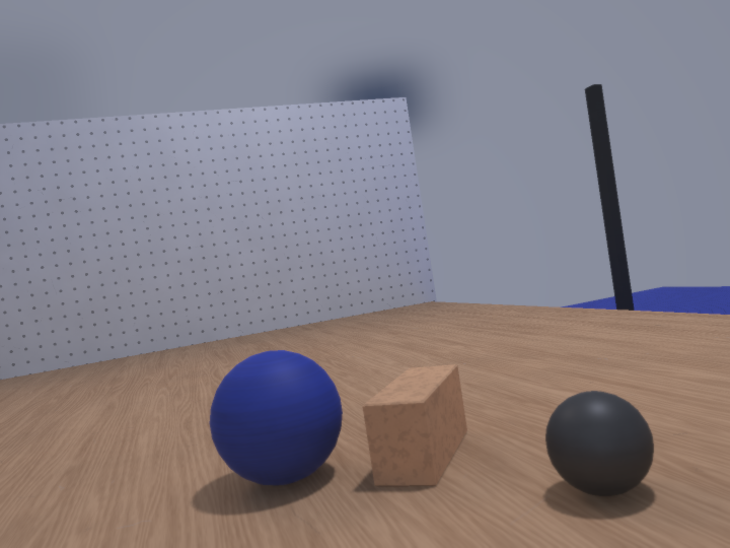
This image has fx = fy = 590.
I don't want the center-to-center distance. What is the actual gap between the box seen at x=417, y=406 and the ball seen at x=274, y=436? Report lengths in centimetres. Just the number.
1.8
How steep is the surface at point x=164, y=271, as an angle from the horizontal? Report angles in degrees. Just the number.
90
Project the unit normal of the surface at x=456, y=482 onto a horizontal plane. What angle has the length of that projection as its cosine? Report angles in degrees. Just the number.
90
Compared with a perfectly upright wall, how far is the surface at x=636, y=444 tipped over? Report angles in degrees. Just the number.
11
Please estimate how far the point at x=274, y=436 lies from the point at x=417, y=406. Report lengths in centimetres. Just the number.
6.6
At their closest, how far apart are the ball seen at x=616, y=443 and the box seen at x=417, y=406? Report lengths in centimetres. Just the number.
5.1
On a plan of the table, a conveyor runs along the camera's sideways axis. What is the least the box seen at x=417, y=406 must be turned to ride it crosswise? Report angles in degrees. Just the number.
21
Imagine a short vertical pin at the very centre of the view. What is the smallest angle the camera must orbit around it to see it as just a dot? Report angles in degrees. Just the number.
89
